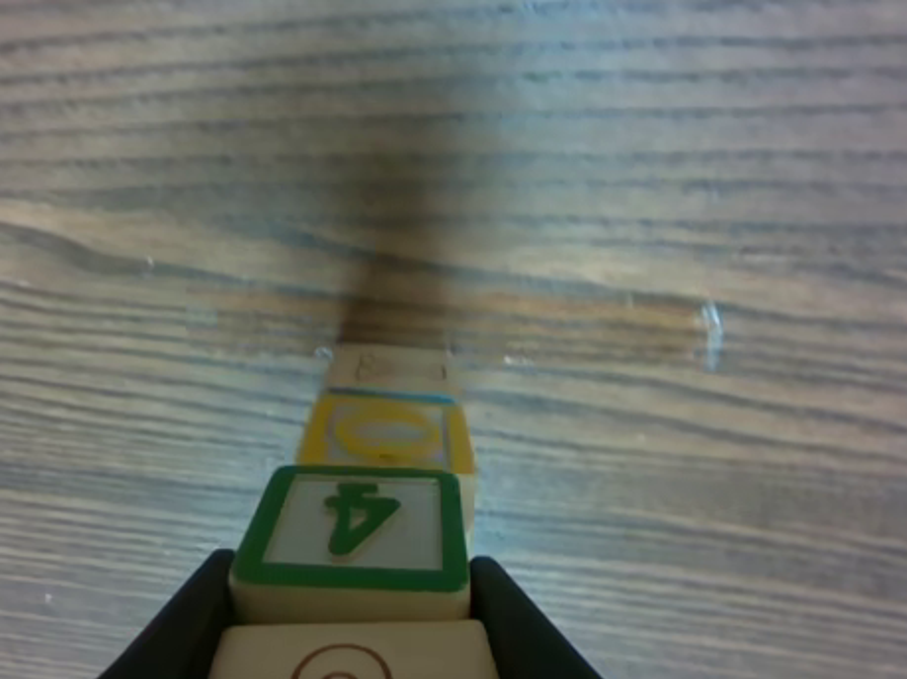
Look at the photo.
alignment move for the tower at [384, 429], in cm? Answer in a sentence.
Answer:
For the TCP to aim directly at the tower at [384, 429], the required in-plane correction is 0.2 centimetres right and 0.4 centimetres up.
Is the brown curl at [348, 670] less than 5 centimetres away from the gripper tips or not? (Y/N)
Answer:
Y.
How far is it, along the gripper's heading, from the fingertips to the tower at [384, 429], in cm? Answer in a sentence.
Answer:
In the gripper's forward direction, the gap from the tips to the tower at [384, 429] measures 3.8 centimetres.
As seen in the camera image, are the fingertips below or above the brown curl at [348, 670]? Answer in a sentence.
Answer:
In the camera image, the fingertips are above the brown curl at [348, 670].
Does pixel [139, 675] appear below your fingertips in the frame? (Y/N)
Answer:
Y.
